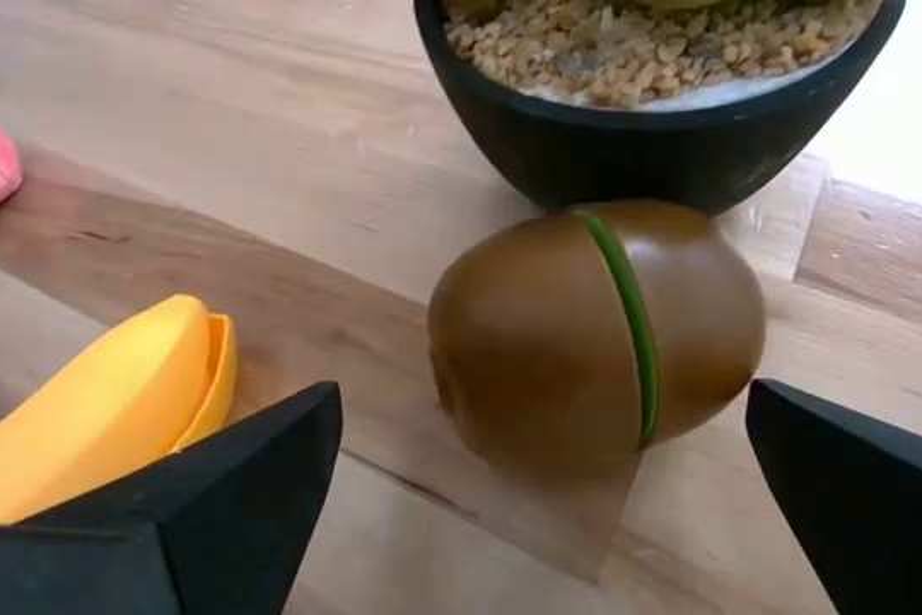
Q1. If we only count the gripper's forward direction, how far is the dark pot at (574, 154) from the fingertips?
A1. 1.3cm

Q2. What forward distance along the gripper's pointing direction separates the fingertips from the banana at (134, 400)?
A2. 0.8cm

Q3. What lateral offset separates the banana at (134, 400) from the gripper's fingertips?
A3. 9.0cm left

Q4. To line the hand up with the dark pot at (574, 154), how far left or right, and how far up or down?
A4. 0.4cm right / 4.6cm up

